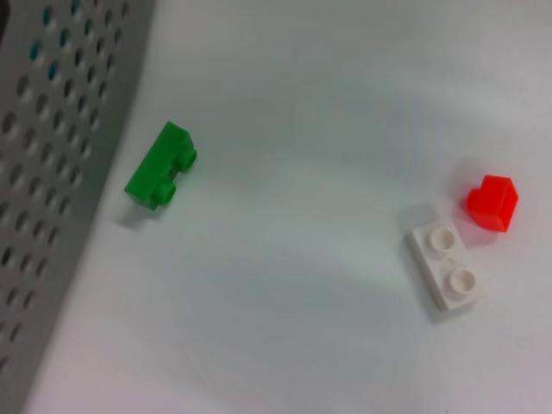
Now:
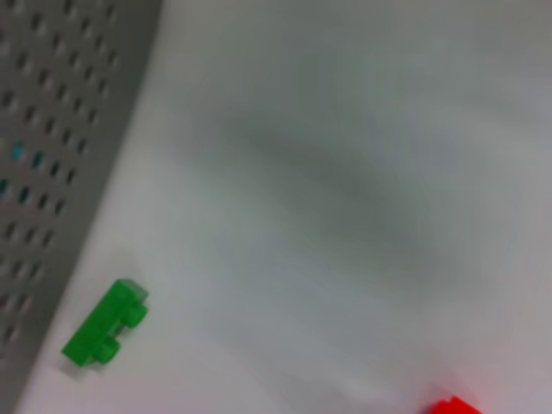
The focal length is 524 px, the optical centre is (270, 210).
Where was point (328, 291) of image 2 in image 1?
[355, 119]
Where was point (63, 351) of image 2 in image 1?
[125, 190]
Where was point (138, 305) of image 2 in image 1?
[188, 148]
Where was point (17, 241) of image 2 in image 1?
[90, 45]
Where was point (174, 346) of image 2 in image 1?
[224, 186]
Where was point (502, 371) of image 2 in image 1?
[519, 160]
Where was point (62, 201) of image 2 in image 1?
[117, 32]
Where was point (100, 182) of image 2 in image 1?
[139, 39]
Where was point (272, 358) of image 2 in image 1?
[316, 182]
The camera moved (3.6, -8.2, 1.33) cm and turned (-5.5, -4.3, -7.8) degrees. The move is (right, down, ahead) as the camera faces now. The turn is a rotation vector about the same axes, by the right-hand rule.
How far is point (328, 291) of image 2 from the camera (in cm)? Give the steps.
Match in image 1: (355, 119)
Lens distortion: small
With the camera's turn undone = (355, 119) rotated by (5.5, 4.3, 7.8) degrees = (414, 80)
Shift in y = 80 - 291 = -211 px
Pixels from centre = 80 - 210 = -130 px
Depth = (focal length * move down - pixels from centre * move ahead) / shift = (524 * (-8.2) - (-130) * 1.33) / (-211) = (-4296.8 - (-172.9)) / (-211) = -4123.9 / (-211) = 19.5 cm
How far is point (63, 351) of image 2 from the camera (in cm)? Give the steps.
Match in image 1: (125, 190)
Lens distortion: small
With the camera's turn undone = (125, 190) rotated by (5.5, 4.3, 7.8) degrees = (173, 123)
Shift in y = 123 - 351 = -228 px
Pixels from centre = 123 - 210 = -87 px
Depth = (focal length * move down - pixels from centre * move ahead) / shift = (524 * (-8.2) - (-87) * 1.33) / (-228) = (-4296.8 - (-115.71)) / (-228) = -4181.09 / (-228) = 18.3 cm
